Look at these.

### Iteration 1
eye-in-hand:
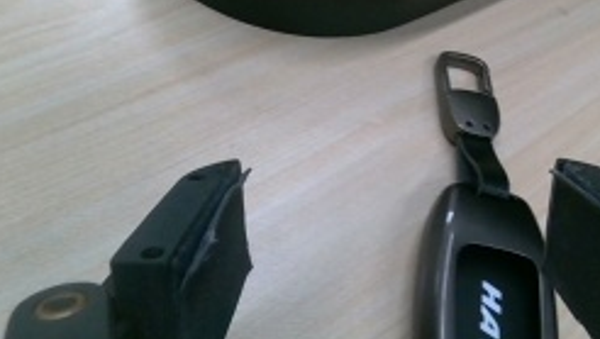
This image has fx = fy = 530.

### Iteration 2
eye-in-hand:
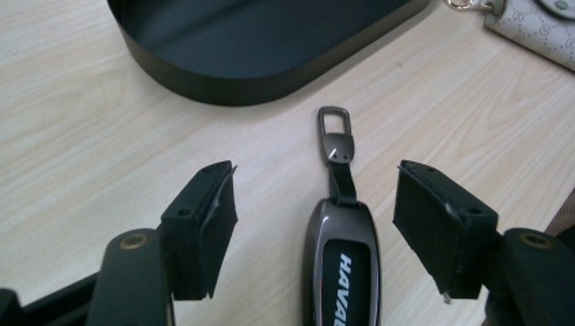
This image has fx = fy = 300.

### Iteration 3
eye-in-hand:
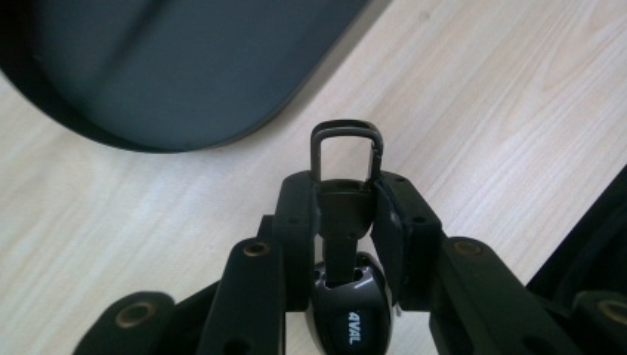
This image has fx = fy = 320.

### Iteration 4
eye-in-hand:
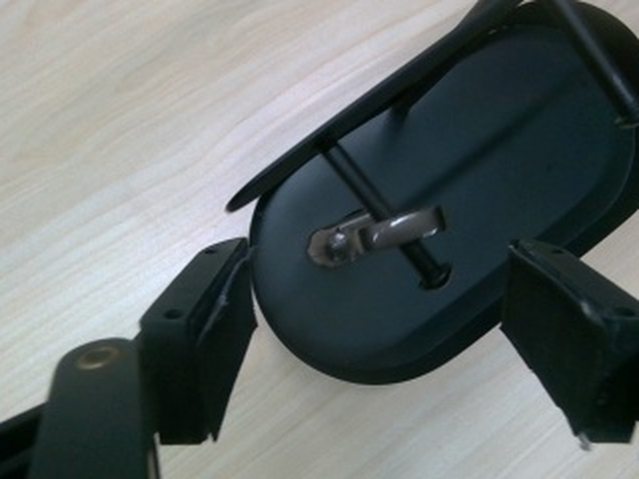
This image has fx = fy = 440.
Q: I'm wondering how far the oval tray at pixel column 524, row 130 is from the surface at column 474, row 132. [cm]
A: Around 3.6 cm.
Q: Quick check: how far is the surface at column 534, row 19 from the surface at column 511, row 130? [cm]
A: Around 7.7 cm.
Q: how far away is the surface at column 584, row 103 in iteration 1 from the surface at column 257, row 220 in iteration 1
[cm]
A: Around 14.7 cm.
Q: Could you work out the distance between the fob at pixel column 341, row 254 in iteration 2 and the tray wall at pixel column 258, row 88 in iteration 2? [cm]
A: Around 10.5 cm.
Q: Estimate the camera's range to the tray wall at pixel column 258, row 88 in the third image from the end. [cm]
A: Around 17.7 cm.
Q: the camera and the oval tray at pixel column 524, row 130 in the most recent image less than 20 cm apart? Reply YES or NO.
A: NO.
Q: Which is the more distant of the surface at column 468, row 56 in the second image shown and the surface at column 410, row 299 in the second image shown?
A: The surface at column 468, row 56 in the second image shown.
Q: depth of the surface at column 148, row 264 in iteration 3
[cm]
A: Around 17.4 cm.
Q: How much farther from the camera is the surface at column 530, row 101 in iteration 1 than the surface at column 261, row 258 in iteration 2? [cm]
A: 4.6 cm.
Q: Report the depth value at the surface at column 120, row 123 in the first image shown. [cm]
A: Around 16.9 cm.
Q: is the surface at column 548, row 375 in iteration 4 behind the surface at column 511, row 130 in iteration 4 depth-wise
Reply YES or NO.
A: NO.
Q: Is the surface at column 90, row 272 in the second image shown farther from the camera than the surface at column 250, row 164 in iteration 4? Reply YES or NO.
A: NO.
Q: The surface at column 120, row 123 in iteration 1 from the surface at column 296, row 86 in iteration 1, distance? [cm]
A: Around 5.9 cm.
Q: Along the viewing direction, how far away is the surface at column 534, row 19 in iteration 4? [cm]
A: Around 28.5 cm.
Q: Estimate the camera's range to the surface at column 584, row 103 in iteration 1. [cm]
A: Around 21.1 cm.
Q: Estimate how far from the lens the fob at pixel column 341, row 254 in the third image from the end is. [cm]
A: Around 15.0 cm.
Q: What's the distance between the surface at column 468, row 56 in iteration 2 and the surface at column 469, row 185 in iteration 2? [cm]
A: Around 11.9 cm.
